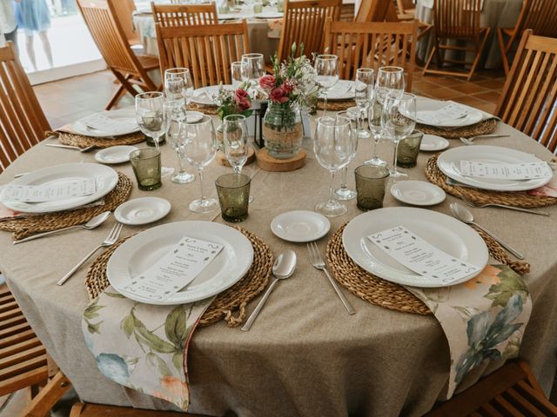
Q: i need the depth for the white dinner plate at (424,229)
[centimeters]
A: Roughly 127.8 cm.
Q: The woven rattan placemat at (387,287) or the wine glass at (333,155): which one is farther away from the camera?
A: I think the wine glass.
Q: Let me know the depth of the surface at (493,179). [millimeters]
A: Its depth is about 1458 mm.
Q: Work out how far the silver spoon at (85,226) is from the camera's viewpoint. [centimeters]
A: Roughly 133.3 cm from the viewpoint.
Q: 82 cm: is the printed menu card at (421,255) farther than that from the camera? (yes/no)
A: Yes
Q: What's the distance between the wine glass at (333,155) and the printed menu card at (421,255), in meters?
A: Estimated: 0.287 m.
